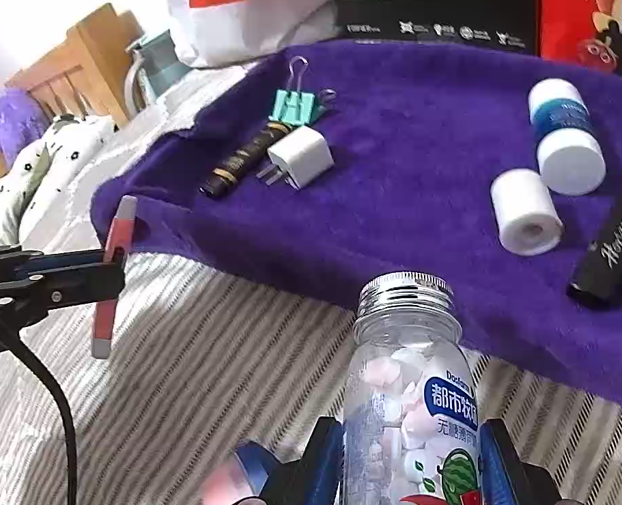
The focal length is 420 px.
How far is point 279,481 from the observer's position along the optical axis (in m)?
0.083

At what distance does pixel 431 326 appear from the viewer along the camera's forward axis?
0.363ft

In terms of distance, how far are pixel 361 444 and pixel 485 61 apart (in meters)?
0.272

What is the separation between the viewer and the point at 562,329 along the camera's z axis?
12.0 centimetres

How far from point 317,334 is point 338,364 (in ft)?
0.066

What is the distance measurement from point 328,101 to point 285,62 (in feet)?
0.234

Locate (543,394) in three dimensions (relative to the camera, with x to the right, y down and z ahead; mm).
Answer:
(91, 55, 141)

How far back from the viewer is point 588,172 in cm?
18.0

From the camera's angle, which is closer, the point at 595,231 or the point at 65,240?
the point at 595,231

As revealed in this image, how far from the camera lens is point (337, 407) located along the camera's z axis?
0.170 meters

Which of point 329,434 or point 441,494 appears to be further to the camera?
point 329,434

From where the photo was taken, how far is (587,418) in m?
0.127

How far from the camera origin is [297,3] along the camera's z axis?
1.307ft

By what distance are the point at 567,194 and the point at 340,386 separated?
15.6cm

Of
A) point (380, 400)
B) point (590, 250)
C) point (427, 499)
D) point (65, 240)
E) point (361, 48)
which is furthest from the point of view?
point (65, 240)

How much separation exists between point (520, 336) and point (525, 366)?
2.5 cm

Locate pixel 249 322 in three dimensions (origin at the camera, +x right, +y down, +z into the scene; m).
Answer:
(-0.033, 0.035, 0.216)

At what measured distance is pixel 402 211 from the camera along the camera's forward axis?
0.734 feet

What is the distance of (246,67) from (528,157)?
0.361m

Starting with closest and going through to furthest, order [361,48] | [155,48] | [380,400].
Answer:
[380,400] < [361,48] < [155,48]

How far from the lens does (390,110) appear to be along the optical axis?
0.295m

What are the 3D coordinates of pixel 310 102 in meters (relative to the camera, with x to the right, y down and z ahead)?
(-0.005, -0.113, 0.305)

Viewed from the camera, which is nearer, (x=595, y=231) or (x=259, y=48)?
(x=595, y=231)
